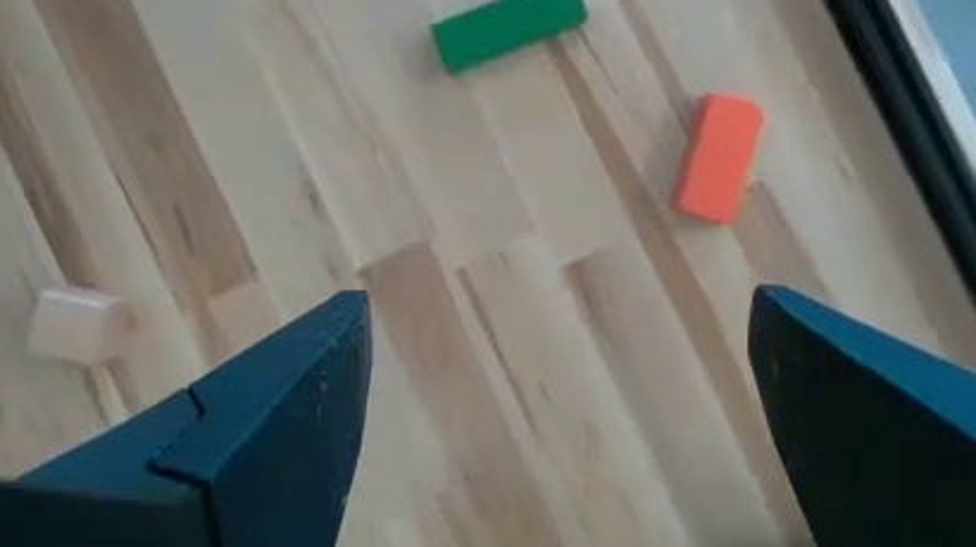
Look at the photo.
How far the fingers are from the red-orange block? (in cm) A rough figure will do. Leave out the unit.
29
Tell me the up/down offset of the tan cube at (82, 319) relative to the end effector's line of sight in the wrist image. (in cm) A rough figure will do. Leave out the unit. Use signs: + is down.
13
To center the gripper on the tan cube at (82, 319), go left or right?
left
